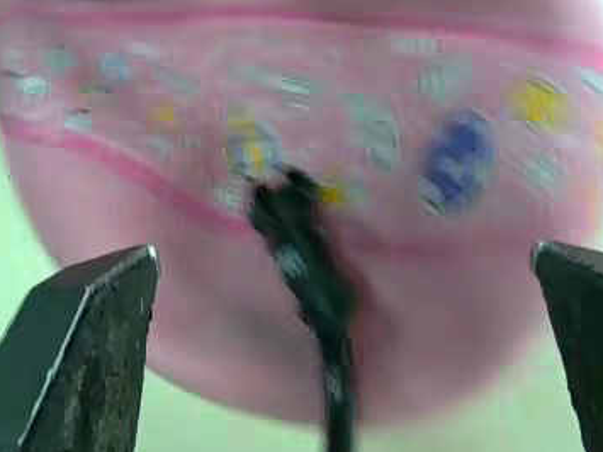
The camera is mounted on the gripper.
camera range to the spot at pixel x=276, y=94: 175 millimeters
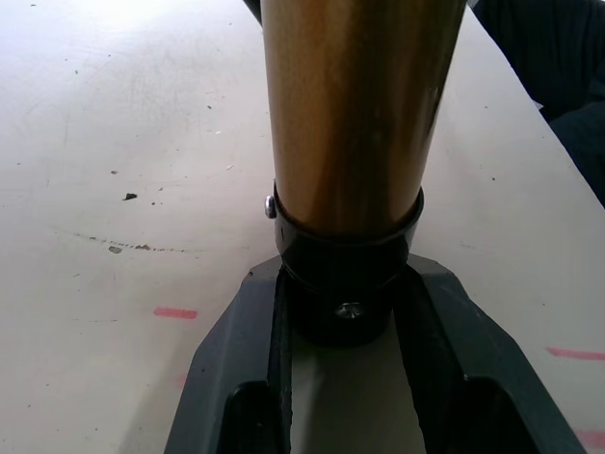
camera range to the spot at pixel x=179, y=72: 181 millimeters
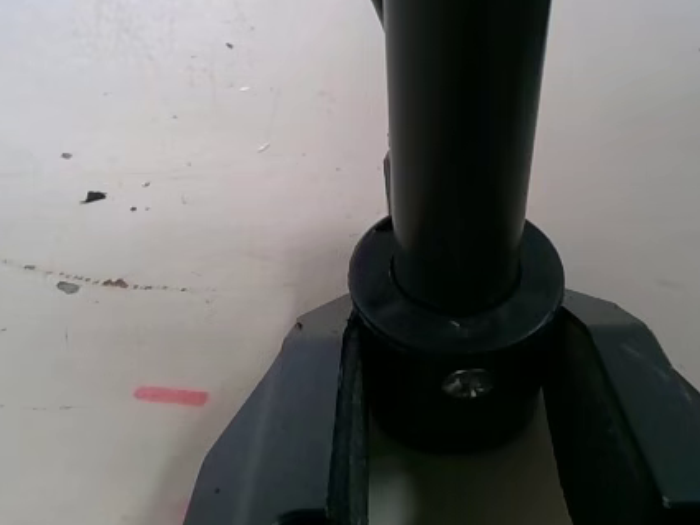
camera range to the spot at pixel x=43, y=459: 97 millimeters
